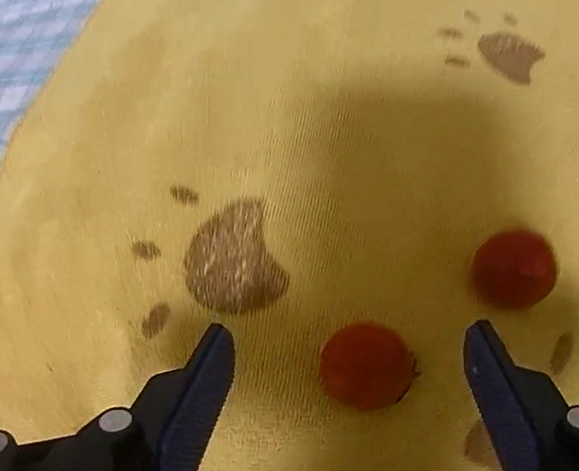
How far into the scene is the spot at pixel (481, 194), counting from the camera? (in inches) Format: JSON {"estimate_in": 6.4}
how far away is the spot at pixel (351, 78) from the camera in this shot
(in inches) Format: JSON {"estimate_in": 7.7}
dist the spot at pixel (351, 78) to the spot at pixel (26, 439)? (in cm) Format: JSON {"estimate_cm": 20.1}
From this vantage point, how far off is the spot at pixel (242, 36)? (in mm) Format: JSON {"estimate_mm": 218}
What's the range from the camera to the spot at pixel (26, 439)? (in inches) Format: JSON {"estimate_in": 5.2}
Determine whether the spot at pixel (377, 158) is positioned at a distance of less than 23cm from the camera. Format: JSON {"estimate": true}
